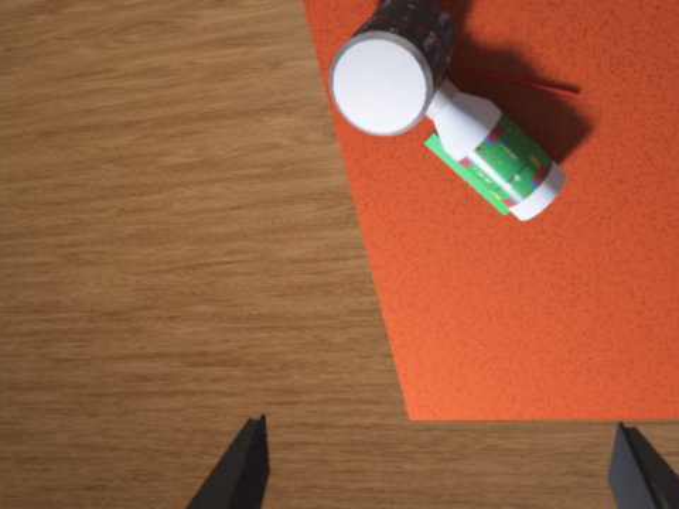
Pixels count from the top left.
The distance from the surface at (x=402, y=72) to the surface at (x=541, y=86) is 15 cm.
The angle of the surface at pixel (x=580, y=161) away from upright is 90°.
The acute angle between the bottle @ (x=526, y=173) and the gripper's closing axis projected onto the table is 40°.
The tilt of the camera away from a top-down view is 36°.
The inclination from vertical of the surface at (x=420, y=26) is 0°.
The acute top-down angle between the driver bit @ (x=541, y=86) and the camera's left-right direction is 7°.
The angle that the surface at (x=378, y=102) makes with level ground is 0°.
